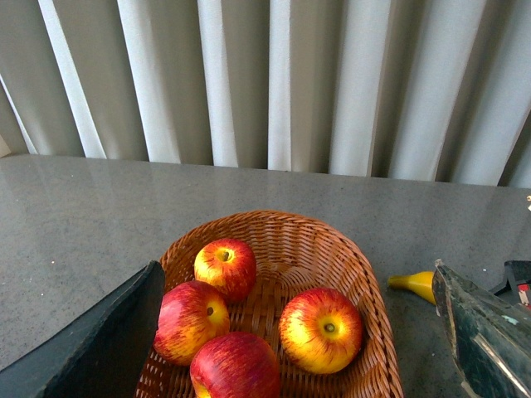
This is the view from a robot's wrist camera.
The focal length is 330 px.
Q: Is the apple at (236, 365) on the left or right of the gripper as seen in the photo?
A: Left.
Q: With 4.6 centimetres more along my pointing direction, would I still be short of the apple at (236, 365)?
A: Yes.
Q: The wicker basket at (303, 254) within 21 centimetres of the fingers' ends?
A: No.
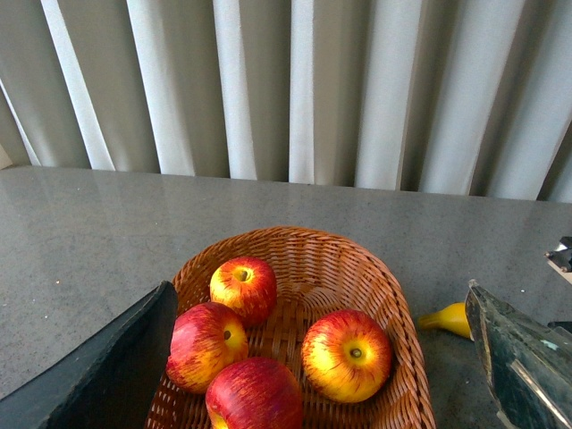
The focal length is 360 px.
Q: Is the apple at (346, 349) on the left or right of the gripper as seen in the photo?
A: Right.
Q: With 17 centimetres more along my pointing direction, would I still be short of the apple at (346, 349)?
A: No.
Q: The wicker basket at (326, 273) within 19 centimetres of the fingers' ends?
A: No.
